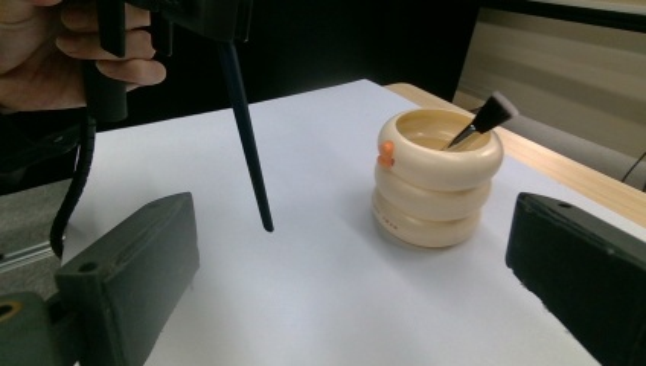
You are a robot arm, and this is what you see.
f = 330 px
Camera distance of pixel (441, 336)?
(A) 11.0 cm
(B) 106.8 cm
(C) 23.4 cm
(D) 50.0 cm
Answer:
C
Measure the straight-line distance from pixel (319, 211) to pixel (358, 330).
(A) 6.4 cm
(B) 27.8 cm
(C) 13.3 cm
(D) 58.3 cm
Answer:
C
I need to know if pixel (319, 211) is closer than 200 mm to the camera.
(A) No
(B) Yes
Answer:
A
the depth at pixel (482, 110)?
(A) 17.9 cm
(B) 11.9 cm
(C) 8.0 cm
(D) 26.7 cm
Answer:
D
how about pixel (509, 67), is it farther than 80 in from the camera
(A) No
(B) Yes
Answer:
A
